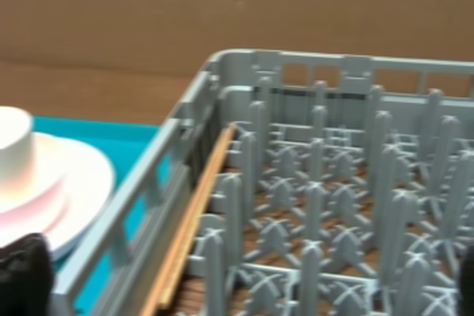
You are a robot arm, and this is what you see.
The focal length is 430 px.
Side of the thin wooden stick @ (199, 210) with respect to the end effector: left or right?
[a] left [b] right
[a]
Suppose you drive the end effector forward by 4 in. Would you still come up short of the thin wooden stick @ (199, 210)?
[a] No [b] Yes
[b]
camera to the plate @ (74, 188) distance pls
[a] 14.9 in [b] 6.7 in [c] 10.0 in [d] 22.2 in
[a]
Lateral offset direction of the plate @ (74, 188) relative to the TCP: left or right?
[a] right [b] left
[b]
